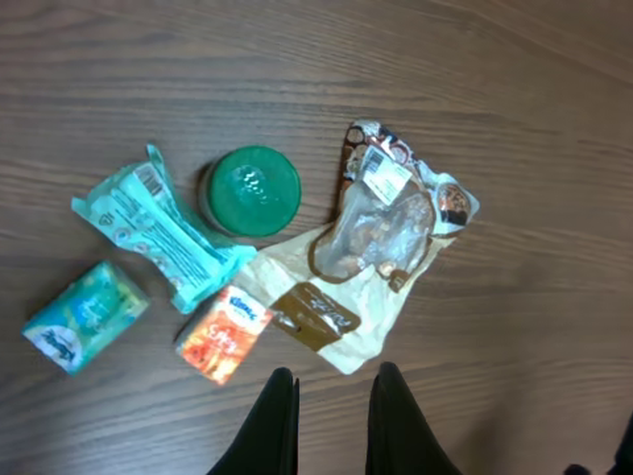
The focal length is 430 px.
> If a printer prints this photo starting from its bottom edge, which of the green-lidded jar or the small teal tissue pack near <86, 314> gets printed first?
the small teal tissue pack
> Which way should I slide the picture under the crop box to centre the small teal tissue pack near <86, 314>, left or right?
right
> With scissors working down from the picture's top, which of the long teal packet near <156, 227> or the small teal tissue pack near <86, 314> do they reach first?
the long teal packet
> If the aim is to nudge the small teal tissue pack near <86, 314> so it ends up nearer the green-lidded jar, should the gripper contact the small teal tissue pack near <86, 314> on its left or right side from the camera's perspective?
left
